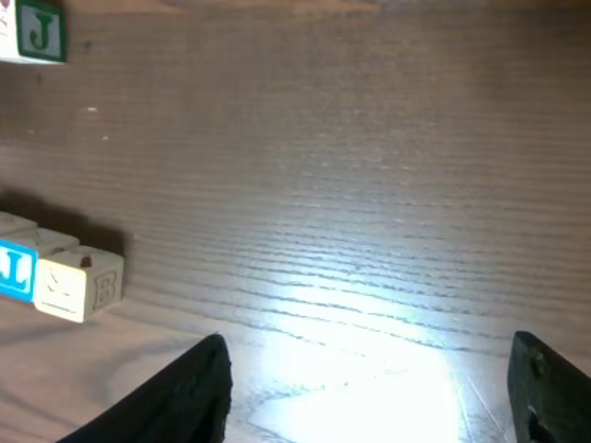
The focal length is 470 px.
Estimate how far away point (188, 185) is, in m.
0.256
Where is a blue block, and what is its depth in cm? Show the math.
Position in the image: (13, 257)
Edge pixels: (8, 296), (15, 244)
Apparent span = √((15 − 8)² + (296 − 244)²) = 52 px
Real span ≈ 3.0 cm
Depth = focal length × real span ÷ apparent span = 470 × 3.0 ÷ 52 = 27.1 cm
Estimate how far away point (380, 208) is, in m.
0.237
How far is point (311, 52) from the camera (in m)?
0.233
